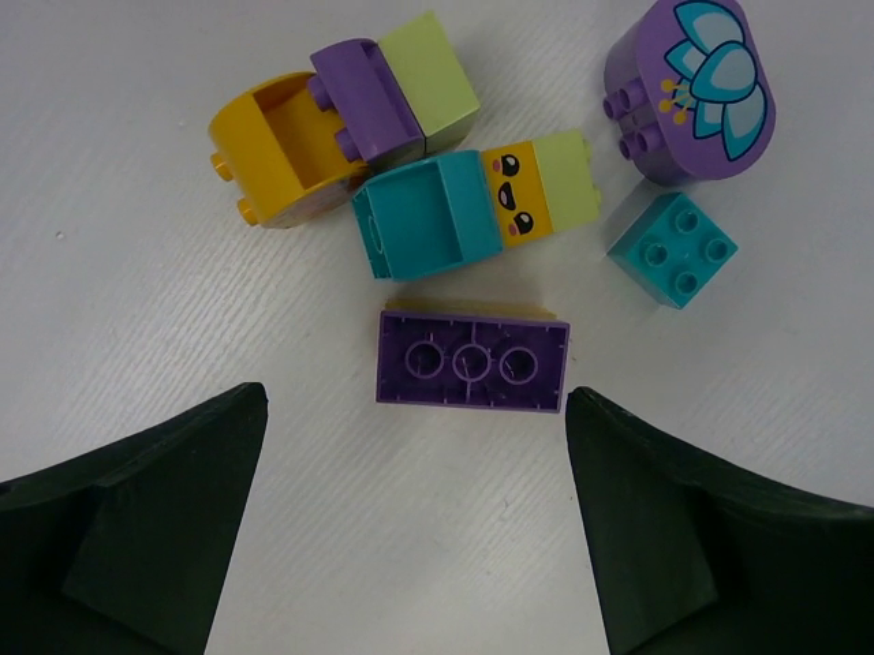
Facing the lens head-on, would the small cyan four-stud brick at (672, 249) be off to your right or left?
left
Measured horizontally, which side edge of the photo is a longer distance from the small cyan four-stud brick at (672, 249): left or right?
left
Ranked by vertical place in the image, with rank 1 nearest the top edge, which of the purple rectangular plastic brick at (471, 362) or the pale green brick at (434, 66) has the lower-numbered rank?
the pale green brick
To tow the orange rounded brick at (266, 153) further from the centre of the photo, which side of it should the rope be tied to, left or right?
left
